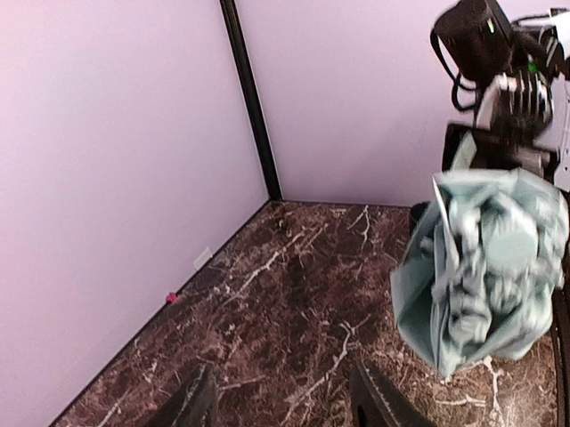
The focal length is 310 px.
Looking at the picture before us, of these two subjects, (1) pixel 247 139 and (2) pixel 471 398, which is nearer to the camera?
(2) pixel 471 398

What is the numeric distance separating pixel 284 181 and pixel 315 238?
12.76 inches

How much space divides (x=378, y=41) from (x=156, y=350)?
0.813 m

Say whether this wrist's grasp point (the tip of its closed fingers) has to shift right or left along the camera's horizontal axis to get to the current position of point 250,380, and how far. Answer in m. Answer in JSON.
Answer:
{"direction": "left", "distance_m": 0.043}

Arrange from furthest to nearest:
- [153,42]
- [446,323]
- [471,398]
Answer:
[153,42] > [471,398] > [446,323]

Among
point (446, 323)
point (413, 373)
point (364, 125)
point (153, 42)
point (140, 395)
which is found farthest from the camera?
point (364, 125)

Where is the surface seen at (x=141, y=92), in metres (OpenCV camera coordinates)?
(-0.279, -0.249, 0.549)

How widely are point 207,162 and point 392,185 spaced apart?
496 millimetres

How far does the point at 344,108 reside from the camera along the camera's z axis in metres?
0.753

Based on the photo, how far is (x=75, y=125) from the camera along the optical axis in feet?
1.432

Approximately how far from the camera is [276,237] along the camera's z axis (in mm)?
736

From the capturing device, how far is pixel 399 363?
0.375 m

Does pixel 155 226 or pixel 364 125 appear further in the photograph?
pixel 364 125

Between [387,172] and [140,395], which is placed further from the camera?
[387,172]

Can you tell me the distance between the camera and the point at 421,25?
54.7cm

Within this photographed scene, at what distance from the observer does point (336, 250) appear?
64.2cm

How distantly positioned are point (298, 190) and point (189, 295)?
49.7 cm

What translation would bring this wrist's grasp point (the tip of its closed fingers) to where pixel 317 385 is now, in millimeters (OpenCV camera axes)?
(53, 185, 286)

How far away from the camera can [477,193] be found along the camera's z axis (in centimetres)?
11.7

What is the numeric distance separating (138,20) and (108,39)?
3.67 inches

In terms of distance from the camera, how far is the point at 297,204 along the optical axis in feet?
2.840

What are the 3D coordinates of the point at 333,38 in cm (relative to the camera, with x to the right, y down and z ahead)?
(13.9, -43.7, 66.5)

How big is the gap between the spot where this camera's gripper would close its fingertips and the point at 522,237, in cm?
10.6

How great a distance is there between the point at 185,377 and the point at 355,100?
0.719 metres

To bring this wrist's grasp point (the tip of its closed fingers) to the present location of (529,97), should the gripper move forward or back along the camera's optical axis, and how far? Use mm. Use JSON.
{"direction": "forward", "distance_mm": 35}

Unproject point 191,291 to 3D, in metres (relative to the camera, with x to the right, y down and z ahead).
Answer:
(-0.185, 0.165, 0.627)

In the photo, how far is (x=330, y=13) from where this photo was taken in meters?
0.632
